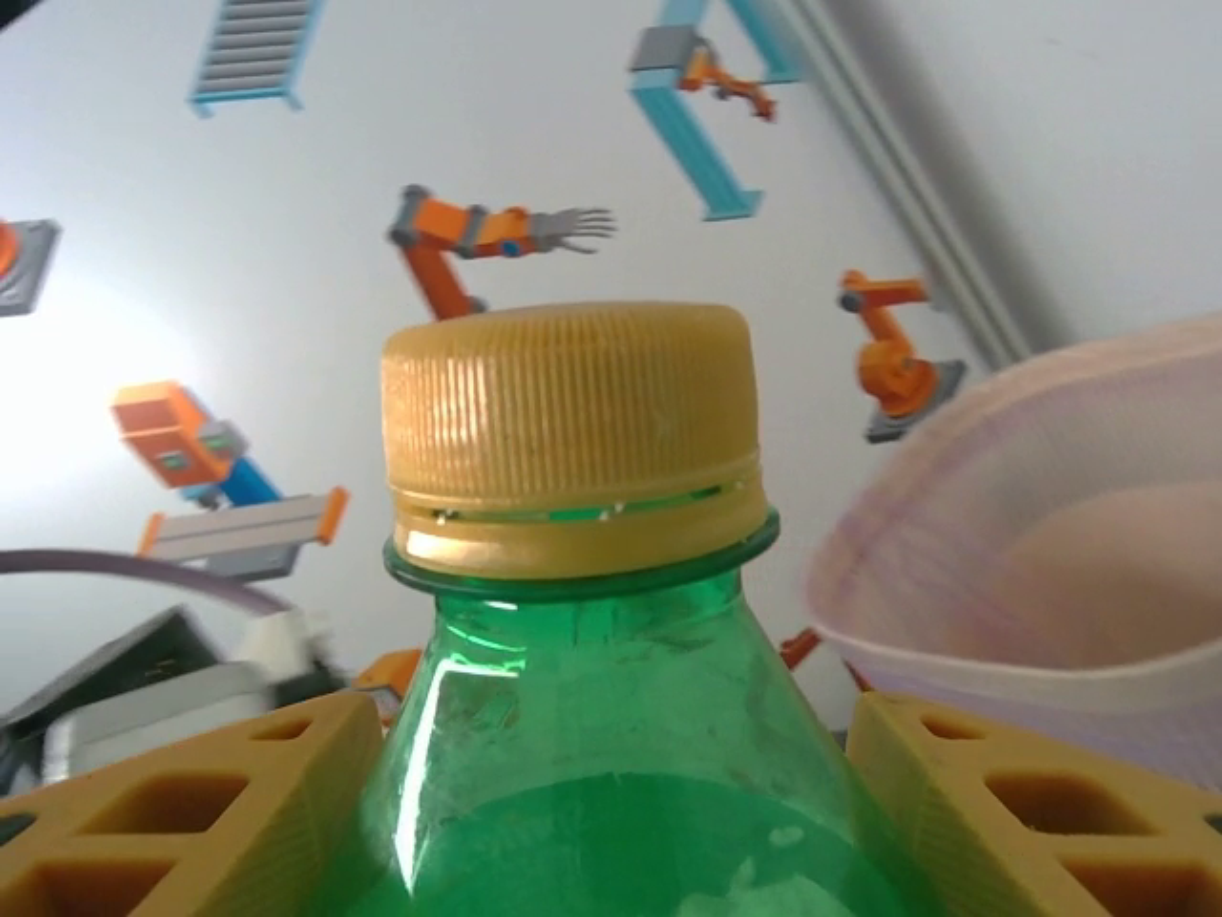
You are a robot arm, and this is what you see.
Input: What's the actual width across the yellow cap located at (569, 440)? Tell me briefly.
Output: That'd be about 0.026 m.
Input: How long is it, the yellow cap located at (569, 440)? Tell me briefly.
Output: 0.040 m.
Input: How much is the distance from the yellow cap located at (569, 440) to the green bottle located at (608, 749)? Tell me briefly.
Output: Roughly 0.029 m in a straight line.
